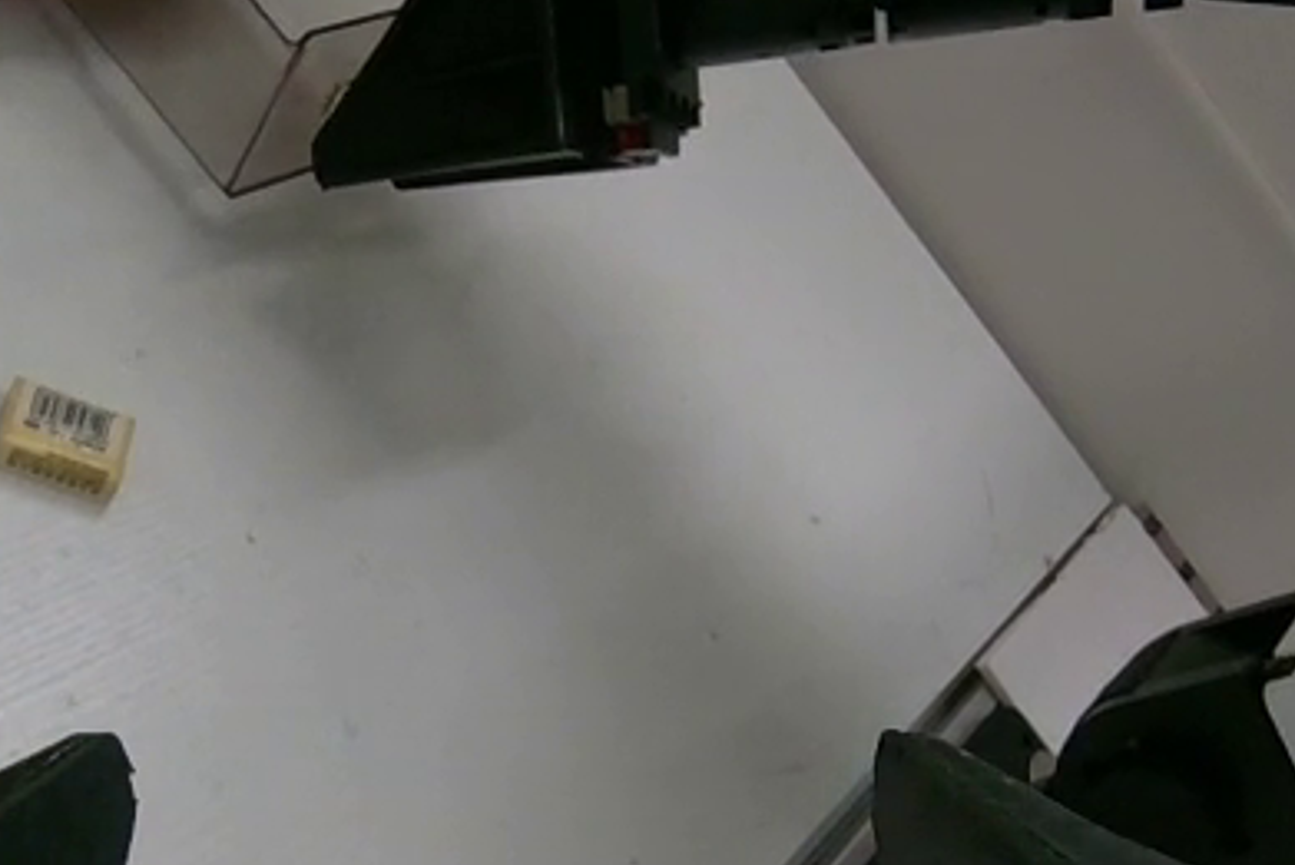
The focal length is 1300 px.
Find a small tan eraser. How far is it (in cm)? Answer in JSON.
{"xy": [61, 435], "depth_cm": 33.0}
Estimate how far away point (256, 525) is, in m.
0.367
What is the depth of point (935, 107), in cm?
64.5
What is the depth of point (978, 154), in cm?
64.3
